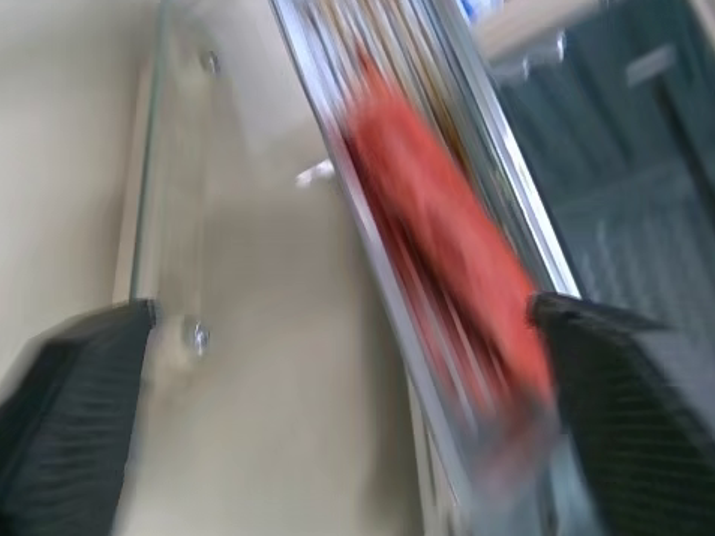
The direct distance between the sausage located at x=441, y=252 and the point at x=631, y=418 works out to 6.7 centimeters.
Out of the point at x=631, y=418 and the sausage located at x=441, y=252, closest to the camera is the point at x=631, y=418.
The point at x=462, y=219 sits 13.7 centimeters from the camera.
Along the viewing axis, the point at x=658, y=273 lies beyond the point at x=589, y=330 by 32.0 centimeters.
